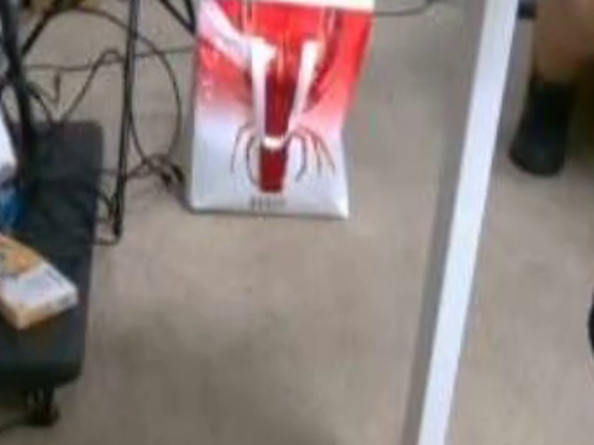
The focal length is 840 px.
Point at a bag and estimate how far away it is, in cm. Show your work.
Pixel: (282, 42)
Opposite edges: (195, 90), (351, 101)
Apparent size = sqrt((351 - 195)**2 + (101 - 90)**2) = 156 px
Real size ~ 26.8 cm
Depth = focal length * real size / apparent size = 840 * 26.8 / 156 = 144.3 cm
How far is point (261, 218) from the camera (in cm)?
151.4
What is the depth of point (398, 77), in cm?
214.3
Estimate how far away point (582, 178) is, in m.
1.709
